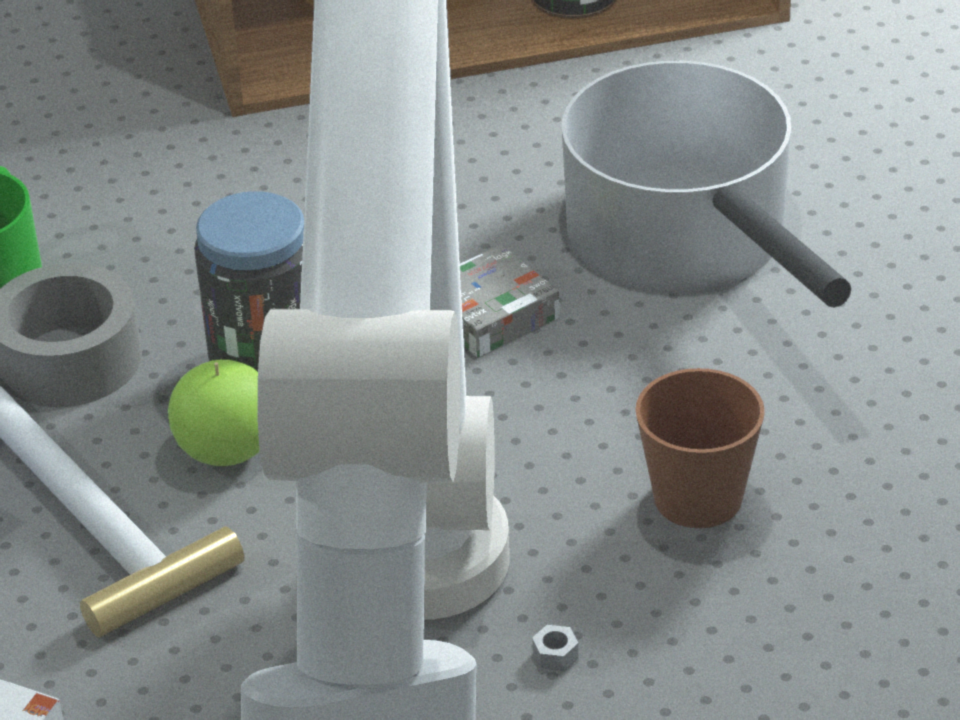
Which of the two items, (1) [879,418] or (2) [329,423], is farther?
(1) [879,418]

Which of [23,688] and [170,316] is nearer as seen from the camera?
[23,688]

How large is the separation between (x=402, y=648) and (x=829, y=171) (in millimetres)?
869

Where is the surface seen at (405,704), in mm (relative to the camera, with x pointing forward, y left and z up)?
(1374, 38, -175)

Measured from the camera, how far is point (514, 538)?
181.2 centimetres

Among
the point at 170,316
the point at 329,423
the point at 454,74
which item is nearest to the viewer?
the point at 329,423

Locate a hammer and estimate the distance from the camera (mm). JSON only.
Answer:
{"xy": [115, 532], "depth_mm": 1795}

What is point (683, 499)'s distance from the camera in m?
1.792

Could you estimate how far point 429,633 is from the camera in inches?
68.76

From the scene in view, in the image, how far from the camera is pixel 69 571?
5.916 ft

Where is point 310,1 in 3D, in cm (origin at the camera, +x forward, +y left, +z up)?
(231.1, 14.5, 30.6)

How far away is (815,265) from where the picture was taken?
6.008 ft

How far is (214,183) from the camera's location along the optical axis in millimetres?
2136

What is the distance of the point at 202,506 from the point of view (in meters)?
1.847

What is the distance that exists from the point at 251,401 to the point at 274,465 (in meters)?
0.511

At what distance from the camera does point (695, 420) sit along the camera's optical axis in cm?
183.4

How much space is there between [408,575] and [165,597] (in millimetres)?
444

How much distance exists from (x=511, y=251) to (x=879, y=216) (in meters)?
0.283
